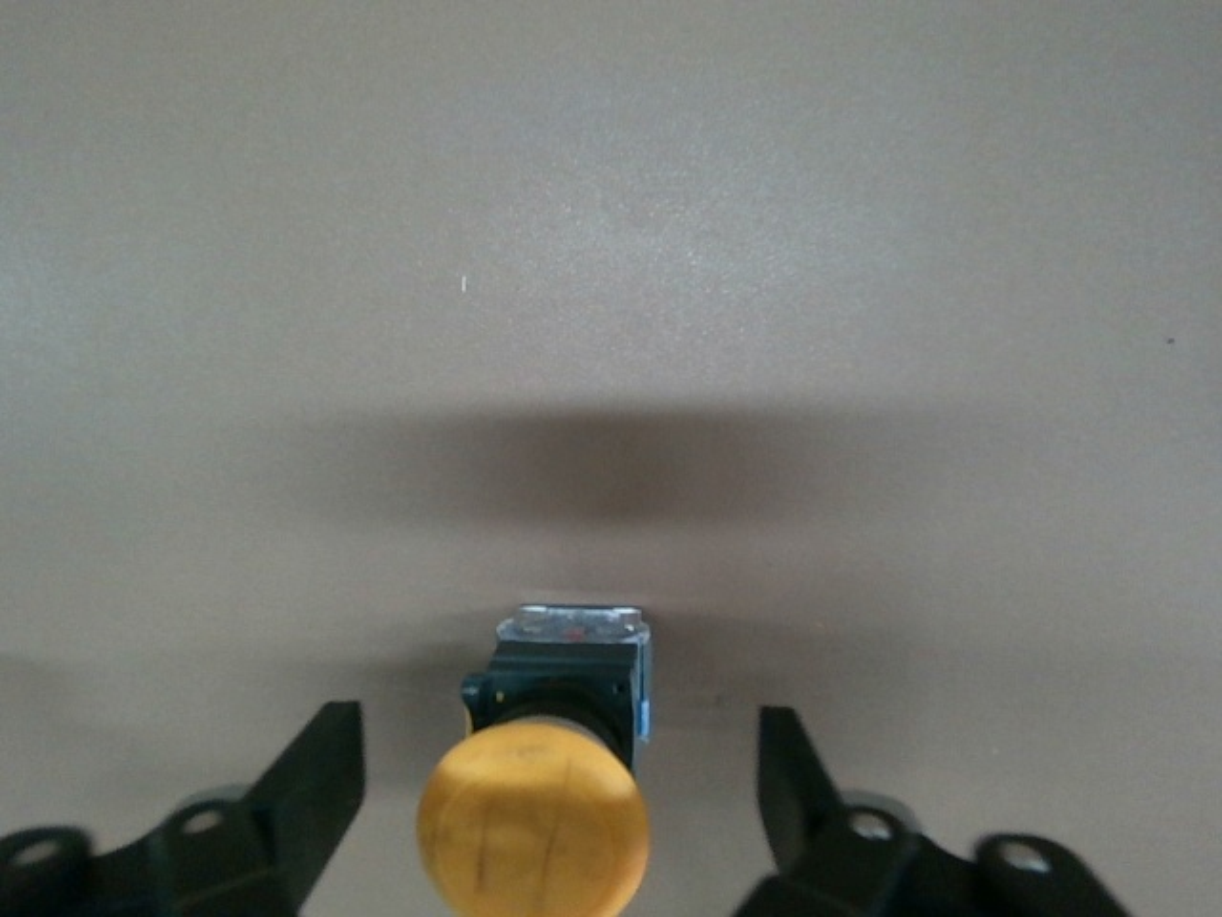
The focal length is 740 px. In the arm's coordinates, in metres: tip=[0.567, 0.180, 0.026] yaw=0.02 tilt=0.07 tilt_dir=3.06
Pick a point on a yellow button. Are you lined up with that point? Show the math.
Yellow button: at (531, 824)
Going straight down, the gripper lands at: (567, 730)
Gap right in the image ≈ 0.000 m
Gap up in the image ≈ 0.005 m (measured in the arm's xy plane; from this camera angle, the point appears below the landing spot)
Image right, in the arm's axes = (cos(yaw), sin(yaw)) = (cos(0.02), sin(0.02)) = (1.000, 0.020)
Image up, in the arm's axes = (-sin(yaw), cos(yaw)) = (-0.020, 1.000)
Move = gap right × image right + gap up × image up = 0.000 × (1.000, 0.020) + 0.005 × (-0.020, 1.000) = (0.000, 0.005) m
Target = tip + move = (0.567, 0.180) + (0.000, 0.005) = (0.567, 0.185) m
Length of the move = √(0.000² + 0.005²) = 0.005 m
Lined up (within 0.02 m)? 0.005 < 0.02, so yes
